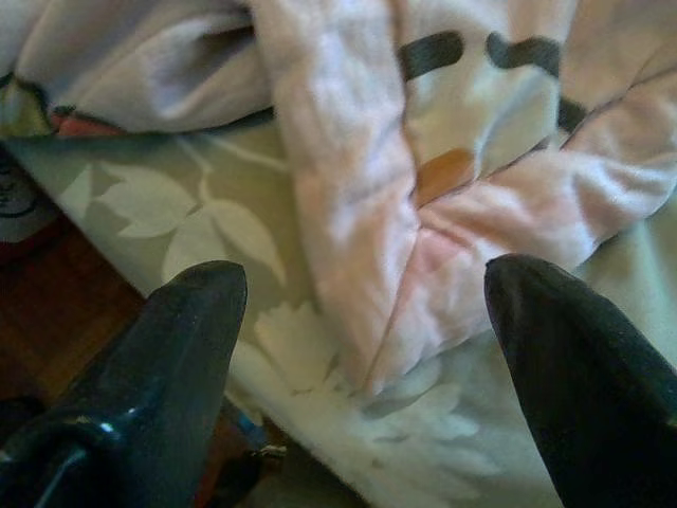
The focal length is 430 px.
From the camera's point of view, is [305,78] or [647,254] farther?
[647,254]

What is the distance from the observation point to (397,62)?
0.125 metres

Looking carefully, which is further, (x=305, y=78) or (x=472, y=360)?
(x=472, y=360)

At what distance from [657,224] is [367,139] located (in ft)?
0.376

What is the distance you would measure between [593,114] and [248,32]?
4.56 inches

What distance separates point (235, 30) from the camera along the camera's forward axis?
13.2cm

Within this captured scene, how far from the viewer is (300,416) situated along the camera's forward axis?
16.5cm

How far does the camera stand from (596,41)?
0.433 ft

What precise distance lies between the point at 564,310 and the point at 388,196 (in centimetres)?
6.6

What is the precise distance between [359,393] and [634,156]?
0.122 m

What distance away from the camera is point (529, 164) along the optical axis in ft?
0.440

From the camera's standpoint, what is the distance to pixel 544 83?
0.430ft

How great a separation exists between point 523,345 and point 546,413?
0.014 meters

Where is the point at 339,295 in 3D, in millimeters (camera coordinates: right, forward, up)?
(0, 131, -14)

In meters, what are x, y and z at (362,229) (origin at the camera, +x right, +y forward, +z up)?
(0.007, 0.127, 0.007)

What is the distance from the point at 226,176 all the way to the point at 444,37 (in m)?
0.084

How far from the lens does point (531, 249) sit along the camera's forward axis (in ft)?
0.441

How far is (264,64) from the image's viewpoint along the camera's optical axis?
0.410 feet

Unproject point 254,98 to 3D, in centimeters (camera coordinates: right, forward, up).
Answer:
(-2.7, 13.8, 5.0)

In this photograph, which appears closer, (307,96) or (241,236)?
(307,96)

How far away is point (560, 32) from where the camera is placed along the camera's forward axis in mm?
129
